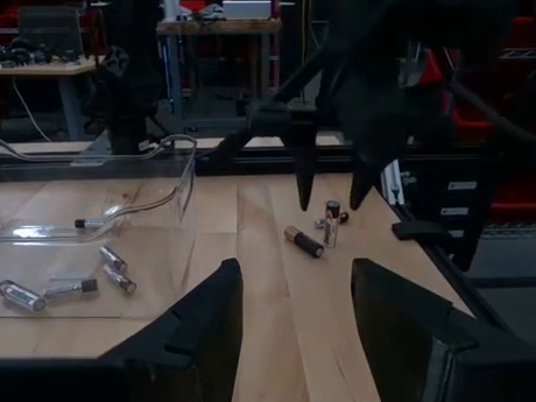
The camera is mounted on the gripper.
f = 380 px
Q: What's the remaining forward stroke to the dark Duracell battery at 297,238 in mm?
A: ~272 mm
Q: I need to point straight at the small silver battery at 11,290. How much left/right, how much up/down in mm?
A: 232 mm to the left, then 125 mm down
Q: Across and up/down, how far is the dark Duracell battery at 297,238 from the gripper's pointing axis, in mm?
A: 31 mm to the right, then 107 mm down
